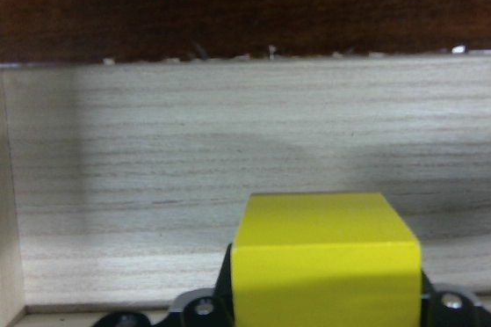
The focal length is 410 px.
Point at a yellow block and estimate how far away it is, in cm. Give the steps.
Location: (321, 260)
Opposite edges: (231, 259), (420, 259)
Size in the image = 420 - 231 = 189 px
True size: about 5.1 cm
Distance from the camera = focal length * true size / size in the image = 410 * 5.1 / 189 = 11.1 cm
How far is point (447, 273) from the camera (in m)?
0.13
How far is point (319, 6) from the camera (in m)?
0.11
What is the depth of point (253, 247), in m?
0.11
